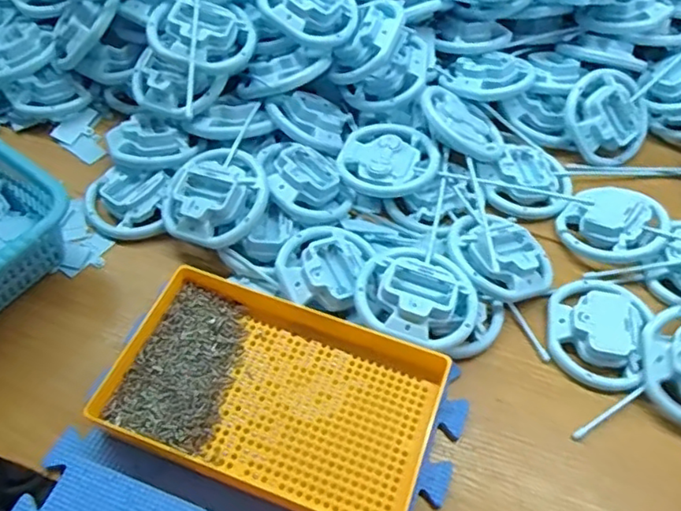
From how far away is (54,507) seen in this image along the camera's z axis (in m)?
0.44

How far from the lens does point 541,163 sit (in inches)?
25.89

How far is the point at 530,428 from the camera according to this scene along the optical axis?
50.5cm

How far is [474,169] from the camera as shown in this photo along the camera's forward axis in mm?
617

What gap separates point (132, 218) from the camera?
1.945 feet

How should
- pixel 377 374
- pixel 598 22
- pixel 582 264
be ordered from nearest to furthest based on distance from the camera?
pixel 377 374 → pixel 582 264 → pixel 598 22

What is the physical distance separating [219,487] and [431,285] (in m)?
0.23

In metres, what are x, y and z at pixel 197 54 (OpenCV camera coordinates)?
(-0.139, -0.195, 0.590)

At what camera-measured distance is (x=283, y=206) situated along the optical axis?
0.58m

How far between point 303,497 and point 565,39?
0.60m

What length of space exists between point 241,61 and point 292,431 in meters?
0.38

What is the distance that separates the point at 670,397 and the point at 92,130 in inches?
25.08

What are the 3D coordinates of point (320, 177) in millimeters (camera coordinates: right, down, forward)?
(-20, -77, 597)

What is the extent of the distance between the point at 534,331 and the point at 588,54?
36.4cm

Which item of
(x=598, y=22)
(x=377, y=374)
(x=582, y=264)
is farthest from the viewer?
(x=598, y=22)

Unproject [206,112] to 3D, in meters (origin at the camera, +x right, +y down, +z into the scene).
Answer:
(-0.138, -0.147, 0.622)

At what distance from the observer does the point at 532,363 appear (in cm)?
53.7

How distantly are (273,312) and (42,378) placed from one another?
215 mm

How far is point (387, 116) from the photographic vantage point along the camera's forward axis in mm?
659

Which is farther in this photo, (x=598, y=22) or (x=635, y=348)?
(x=598, y=22)

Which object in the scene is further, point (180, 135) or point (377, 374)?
point (180, 135)

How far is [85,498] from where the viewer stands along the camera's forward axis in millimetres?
447

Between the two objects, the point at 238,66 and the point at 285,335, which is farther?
the point at 238,66
